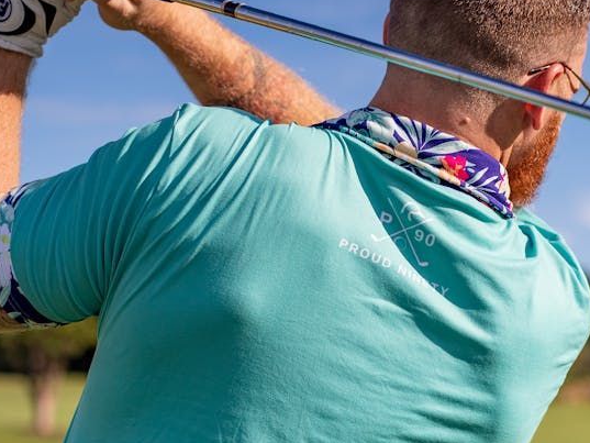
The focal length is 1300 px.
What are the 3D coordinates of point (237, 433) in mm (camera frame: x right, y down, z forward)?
(-69, 258, 1583)

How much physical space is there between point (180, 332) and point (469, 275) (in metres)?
0.41

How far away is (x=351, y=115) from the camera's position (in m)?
1.70

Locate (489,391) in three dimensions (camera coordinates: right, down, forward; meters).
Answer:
(0.27, 0.24, 1.80)

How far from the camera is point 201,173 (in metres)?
1.51

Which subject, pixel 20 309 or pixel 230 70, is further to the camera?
pixel 230 70

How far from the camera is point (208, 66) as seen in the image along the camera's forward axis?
2.18m

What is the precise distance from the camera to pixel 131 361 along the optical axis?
1554 mm

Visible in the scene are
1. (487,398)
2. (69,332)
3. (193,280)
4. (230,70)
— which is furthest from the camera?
(69,332)

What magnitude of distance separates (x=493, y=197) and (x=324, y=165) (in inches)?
11.6

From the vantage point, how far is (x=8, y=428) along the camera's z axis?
38.2 metres

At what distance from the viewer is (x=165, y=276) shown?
152 cm

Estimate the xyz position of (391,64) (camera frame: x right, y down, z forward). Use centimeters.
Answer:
(13, -21, 173)

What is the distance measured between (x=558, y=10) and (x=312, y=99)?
0.67 meters

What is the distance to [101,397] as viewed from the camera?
1.59 metres

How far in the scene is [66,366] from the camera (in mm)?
37055

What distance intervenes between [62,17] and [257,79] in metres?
0.50

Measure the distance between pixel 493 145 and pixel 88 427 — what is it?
66 cm

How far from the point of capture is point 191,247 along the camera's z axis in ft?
4.92

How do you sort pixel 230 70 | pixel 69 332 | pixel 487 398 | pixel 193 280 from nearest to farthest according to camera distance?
pixel 193 280 → pixel 487 398 → pixel 230 70 → pixel 69 332

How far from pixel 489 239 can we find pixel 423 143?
0.17 meters

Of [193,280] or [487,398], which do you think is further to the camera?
[487,398]
